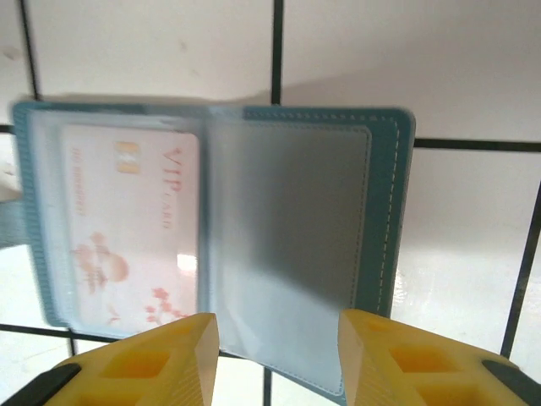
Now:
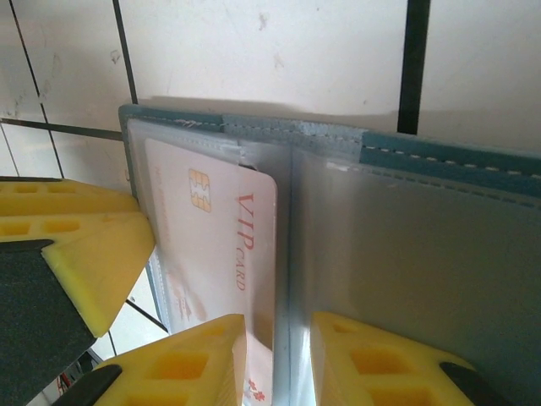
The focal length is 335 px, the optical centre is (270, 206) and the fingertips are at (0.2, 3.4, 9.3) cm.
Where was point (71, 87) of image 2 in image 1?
out of view
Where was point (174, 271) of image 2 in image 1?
[87, 243]
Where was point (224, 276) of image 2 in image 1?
[150, 221]
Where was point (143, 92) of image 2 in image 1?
[53, 90]
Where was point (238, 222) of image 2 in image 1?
[167, 173]
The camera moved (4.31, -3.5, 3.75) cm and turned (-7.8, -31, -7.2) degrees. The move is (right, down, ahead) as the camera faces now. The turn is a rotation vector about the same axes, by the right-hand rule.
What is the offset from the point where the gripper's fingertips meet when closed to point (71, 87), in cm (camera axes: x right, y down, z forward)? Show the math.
Same point in image 1: out of view, so can't triangulate
Depth ≈ 15.3 cm
Right of the camera = (x - centre x) × depth / focal length = (71 - 270) × 15.3 / 335 = -9.1 cm
Down from the camera = (y - centre y) × depth / focal length = (87 - 206) × 15.3 / 335 = -5.4 cm
Offset = (right, down, depth) - fingertips = (-9.1, -5.4, 15.3) - (0.2, 3.4, 9.3) = (-9.3, -8.8, 6.0) cm
Between the fingers? no
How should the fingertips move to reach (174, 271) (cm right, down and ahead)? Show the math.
Same point in image 1: (87, 243)
Lens distortion: small
With the camera's turn undone = (87, 243) rotated by (7.8, 31, 7.2) degrees = (284, 185)
Shift in x = 284 - 174 = 110 px
Pixels from centre = 284 - 270 = 14 px
Depth = (focal length × move right - pixels from centre × move ahead) / shift = (335 × 4.31 - 14 × 3.75) / 110 = (1443.85 - 52.5) / 110 = 1391.35 / 110 = 12.6 cm
Right of the camera = (x - centre x) × depth / focal length = (174 - 270) × 12.6 / 335 = -3.6 cm
Down from the camera = (y - centre y) × depth / focal length = (271 - 206) × 12.6 / 335 = 2.4 cm
Offset = (right, down, depth) - fingertips = (-3.6, 2.4, 12.6) - (0.2, 3.4, 9.3) = (-3.8, -1.0, 3.3) cm
Between the fingers? no
